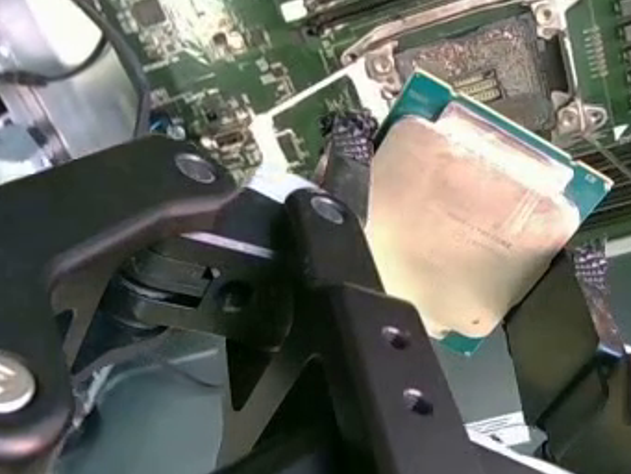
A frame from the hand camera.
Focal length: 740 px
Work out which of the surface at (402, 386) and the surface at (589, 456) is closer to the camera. surface at (402, 386)
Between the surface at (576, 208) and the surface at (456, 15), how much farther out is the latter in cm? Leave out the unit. 15.9
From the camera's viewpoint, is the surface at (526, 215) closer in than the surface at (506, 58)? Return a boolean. True
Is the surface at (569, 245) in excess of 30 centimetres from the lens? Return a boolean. False
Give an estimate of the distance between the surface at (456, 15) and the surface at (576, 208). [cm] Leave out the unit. 18.0
